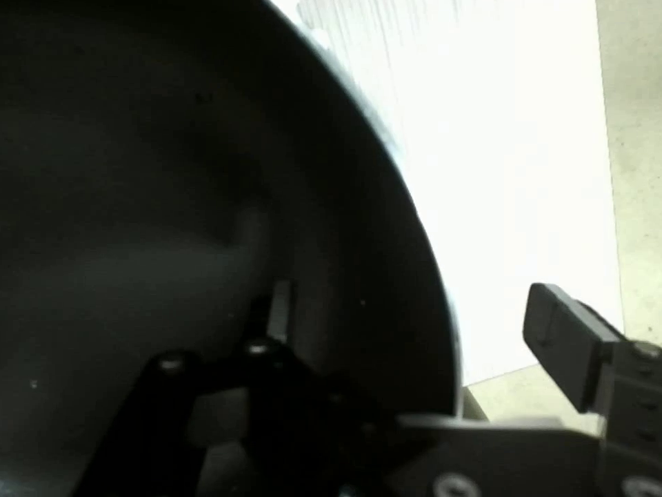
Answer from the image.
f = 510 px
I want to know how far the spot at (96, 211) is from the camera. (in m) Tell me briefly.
In this image, the depth of the spot at (96, 211) is roughly 0.187 m.

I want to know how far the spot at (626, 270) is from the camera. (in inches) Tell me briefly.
The depth of the spot at (626, 270) is 52.7 in.

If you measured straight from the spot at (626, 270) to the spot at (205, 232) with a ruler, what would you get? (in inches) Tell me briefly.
The spot at (626, 270) and the spot at (205, 232) sit about 55.4 in from each other.

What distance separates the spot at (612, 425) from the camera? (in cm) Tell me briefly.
The depth of the spot at (612, 425) is 9.1 cm.

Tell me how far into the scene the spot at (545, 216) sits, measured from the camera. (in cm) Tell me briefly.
The camera sees the spot at (545, 216) at a depth of 21.8 cm.

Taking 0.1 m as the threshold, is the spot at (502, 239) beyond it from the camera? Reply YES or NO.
YES

